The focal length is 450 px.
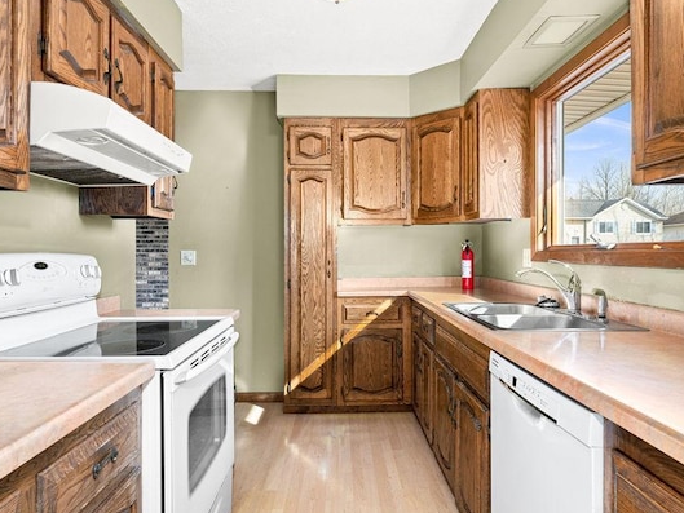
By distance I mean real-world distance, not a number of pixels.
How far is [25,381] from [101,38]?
50.6 inches

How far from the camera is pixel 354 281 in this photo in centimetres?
358

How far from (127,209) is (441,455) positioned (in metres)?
1.93

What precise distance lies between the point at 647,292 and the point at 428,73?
7.03 feet

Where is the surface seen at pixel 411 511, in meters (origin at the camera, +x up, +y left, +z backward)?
(-1.16, -0.32, -2.03)

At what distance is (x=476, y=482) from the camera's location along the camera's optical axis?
168 centimetres

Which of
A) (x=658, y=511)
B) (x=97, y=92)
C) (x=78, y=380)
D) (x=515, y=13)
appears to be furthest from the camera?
(x=515, y=13)

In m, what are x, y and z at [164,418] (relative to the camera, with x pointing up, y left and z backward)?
(-0.46, 0.50, -1.29)

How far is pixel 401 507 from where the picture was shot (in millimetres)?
2061

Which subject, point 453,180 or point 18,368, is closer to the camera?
point 18,368

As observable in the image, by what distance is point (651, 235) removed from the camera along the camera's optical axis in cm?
166

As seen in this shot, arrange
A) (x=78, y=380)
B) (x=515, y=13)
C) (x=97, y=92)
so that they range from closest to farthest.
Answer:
(x=78, y=380)
(x=97, y=92)
(x=515, y=13)

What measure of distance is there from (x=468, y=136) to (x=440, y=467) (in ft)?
6.53

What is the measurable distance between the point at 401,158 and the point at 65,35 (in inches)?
88.2

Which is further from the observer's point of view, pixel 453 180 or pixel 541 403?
pixel 453 180

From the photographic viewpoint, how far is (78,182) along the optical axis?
1.97 m

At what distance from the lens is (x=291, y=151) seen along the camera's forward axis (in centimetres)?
326

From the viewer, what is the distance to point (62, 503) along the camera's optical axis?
872mm

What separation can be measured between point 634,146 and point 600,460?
2.45ft

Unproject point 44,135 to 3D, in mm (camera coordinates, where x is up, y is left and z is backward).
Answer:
(339, 827, -1273)

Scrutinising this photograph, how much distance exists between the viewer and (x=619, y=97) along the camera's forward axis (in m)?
1.89

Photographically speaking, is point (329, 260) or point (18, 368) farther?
point (329, 260)

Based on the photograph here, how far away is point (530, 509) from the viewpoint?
1.19m
